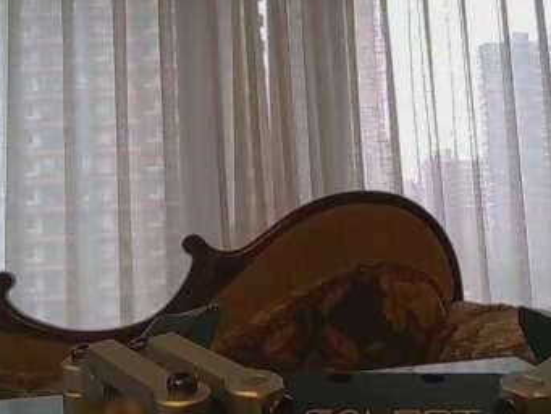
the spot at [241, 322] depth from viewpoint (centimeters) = 184
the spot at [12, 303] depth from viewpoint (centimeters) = 192
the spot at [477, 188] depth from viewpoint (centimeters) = 258
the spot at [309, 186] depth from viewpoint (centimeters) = 256
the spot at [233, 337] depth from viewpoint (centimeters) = 168
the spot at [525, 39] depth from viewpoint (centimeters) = 262
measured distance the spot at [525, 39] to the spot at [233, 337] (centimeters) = 185
